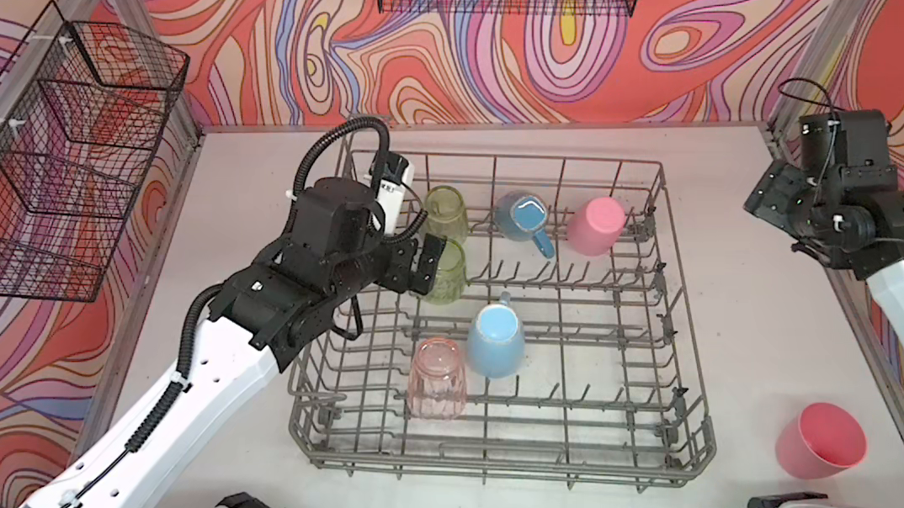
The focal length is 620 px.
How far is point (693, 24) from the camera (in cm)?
112.2
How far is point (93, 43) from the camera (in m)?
0.958
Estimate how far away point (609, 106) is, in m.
1.257
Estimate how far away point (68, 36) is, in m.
0.835
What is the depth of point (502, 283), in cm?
95.7
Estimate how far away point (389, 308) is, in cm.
89.1
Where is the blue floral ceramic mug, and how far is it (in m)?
(518, 216), 0.898 m
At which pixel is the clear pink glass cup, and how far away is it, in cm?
(438, 373), 78.4 cm
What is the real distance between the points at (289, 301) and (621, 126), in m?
0.925
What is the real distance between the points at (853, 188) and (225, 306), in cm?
54.1
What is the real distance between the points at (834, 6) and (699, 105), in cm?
29.0
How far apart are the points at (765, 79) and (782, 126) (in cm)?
12.1
